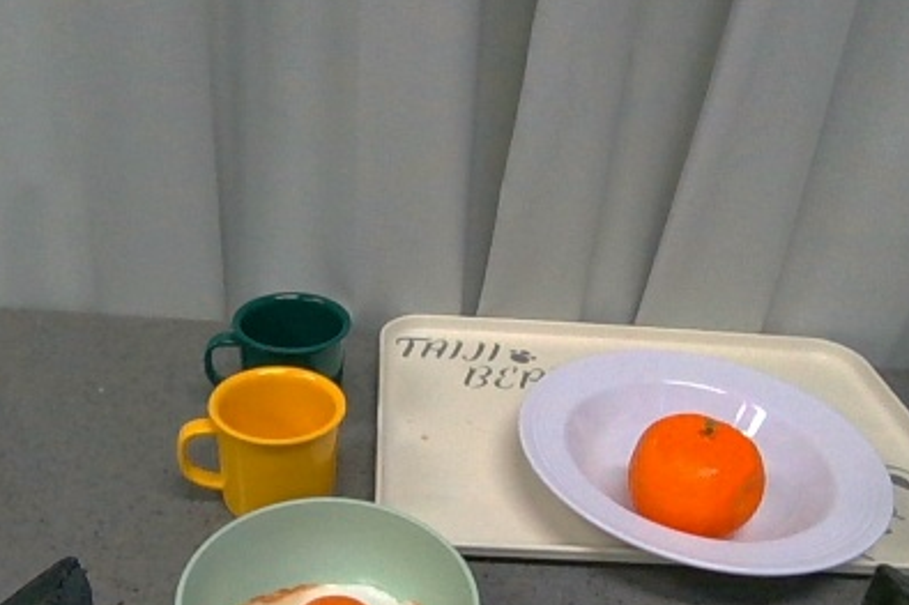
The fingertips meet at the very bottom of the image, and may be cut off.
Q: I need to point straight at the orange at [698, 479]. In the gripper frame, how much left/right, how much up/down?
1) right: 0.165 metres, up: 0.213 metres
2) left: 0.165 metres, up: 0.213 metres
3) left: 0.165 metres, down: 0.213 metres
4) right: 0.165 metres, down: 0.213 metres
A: 4) right: 0.165 metres, down: 0.213 metres
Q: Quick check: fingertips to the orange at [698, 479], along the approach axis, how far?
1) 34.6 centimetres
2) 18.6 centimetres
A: 1) 34.6 centimetres
